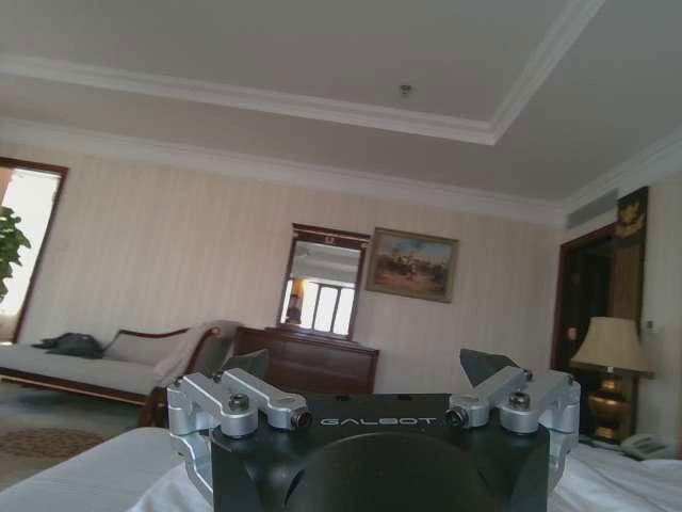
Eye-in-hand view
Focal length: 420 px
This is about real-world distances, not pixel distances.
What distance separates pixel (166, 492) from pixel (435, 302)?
320.2 centimetres
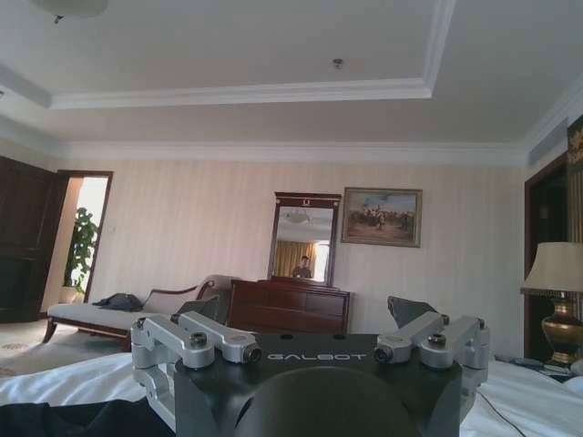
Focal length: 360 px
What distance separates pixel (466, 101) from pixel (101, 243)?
427.2 centimetres
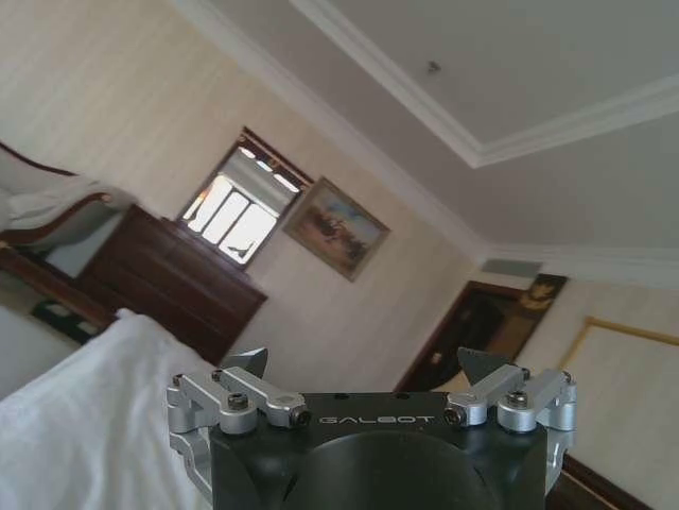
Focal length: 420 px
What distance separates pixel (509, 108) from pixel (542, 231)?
114.4 centimetres
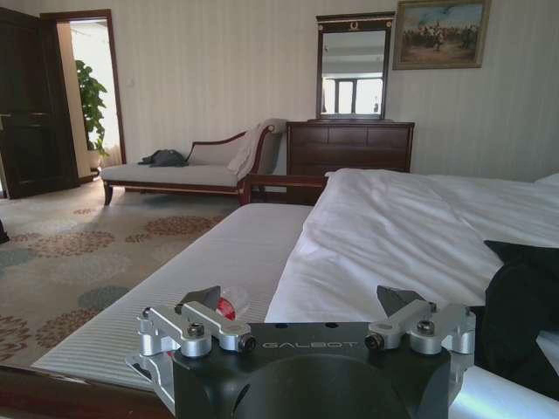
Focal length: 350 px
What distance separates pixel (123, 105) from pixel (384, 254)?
408.9 centimetres
